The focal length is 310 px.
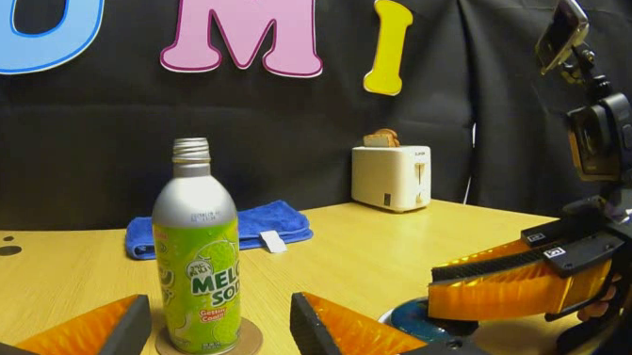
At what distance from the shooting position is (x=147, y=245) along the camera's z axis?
363 mm

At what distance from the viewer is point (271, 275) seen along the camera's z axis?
0.372 meters

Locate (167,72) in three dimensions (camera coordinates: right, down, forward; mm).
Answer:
(-248, -210, 453)

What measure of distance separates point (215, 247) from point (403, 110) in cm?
90.2

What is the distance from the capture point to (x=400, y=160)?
2.462ft

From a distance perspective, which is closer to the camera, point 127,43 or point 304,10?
point 127,43

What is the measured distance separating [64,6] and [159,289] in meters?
0.526

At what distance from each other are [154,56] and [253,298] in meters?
0.456

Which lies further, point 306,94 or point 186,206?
point 306,94

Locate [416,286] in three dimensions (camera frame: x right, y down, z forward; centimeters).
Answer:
(13.8, 15.4, 35.3)

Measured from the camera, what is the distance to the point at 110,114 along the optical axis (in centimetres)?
41.1

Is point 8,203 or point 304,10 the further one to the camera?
point 304,10

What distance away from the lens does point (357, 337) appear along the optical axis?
0.346 ft

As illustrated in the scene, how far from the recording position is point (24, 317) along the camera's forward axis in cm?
15.8

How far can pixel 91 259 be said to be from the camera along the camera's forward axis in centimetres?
32.6

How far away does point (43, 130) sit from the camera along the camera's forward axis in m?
0.343

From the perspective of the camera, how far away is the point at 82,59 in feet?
1.149

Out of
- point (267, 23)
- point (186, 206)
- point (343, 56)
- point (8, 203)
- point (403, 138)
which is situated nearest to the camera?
point (186, 206)

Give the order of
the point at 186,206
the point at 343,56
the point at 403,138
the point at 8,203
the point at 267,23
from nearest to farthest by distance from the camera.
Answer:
1. the point at 186,206
2. the point at 8,203
3. the point at 267,23
4. the point at 343,56
5. the point at 403,138

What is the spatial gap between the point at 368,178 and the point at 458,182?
586mm

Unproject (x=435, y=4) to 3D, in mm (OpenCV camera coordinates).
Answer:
(557, -759, 984)

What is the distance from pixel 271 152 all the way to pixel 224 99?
0.166 m

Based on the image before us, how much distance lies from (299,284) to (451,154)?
995mm
